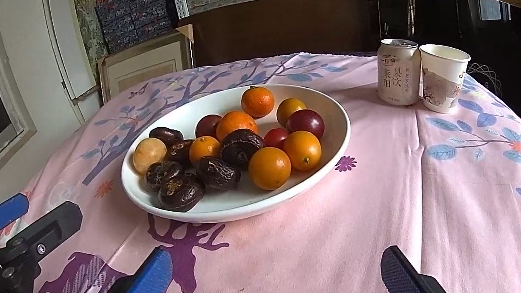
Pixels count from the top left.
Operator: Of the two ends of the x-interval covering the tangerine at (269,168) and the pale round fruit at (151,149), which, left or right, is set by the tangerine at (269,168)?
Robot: right
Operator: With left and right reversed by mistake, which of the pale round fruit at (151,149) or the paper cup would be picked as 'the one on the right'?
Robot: the pale round fruit
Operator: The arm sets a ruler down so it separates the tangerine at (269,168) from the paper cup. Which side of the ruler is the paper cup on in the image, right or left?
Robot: right
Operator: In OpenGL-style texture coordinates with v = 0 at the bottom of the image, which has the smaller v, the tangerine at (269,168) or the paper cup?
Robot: the tangerine
